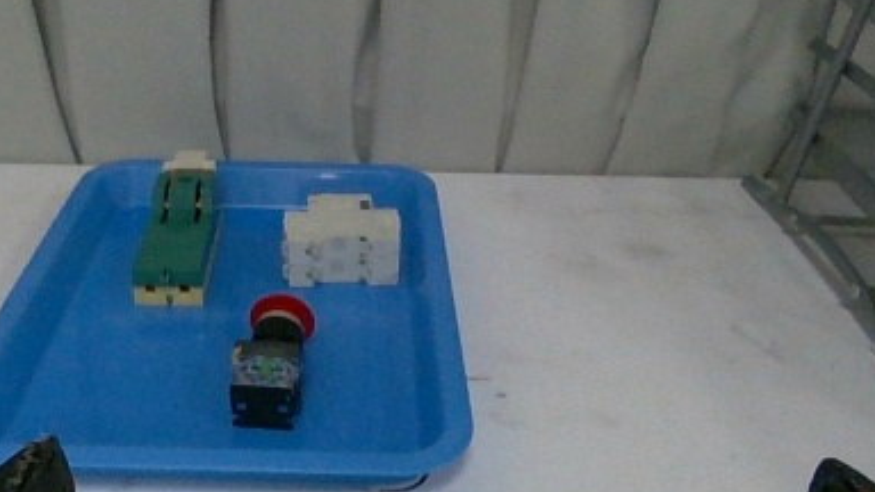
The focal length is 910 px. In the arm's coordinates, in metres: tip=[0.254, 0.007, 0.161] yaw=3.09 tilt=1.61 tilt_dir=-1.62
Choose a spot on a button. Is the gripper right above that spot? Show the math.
Button: at (272, 365)
Where the gripper would land: below the image
Offset right in the image ≈ -0.040 m
Offset up in the image ≈ 0.317 m
Image right, in the arm's axes = (cos(yaw), sin(yaw)) = (cos(3.09), sin(3.09)) = (-0.999, 0.052)
Image up, in the arm's axes = (-sin(yaw), cos(yaw)) = (-0.052, -0.999)
Move = offset right · image right + offset up · image up = -0.040 · (-0.999, 0.052) + 0.317 · (-0.052, -0.999) = (0.023, -0.319) m
Goal = tip + move = (0.254, 0.007) + (0.023, -0.319) = (0.277, -0.312) m
Distance to move = √(0.023² + (-0.319)²) = 0.320 m
Lined up (within 0.02 m)? 0.320 ≥ 0.02, so no
